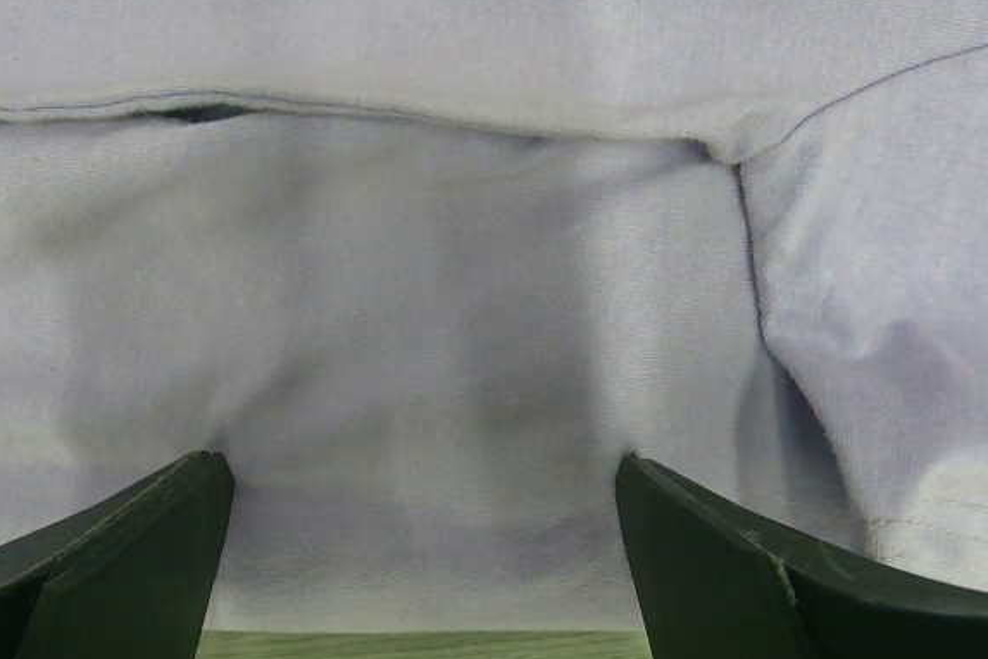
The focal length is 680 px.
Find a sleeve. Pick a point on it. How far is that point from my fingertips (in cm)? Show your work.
Where the fingertips would meet: pixel (422, 478), depth ≈ 14.9 cm
Sleeve: pixel (868, 206), depth ≈ 13.4 cm
Forward = object depth − fingertip depth = 13.4 − 14.9 = -1.5 cm
Right of the fingertips ≈ 8.9 cm
Down from the fingertips ≈ -5.6 cm
Distance = √(forward² + right² + down²) = √((-1.5)² + 8.9² + (-5.6)²) = 10.6 cm
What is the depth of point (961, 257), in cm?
13.4
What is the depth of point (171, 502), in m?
0.119
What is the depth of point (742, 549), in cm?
9.3
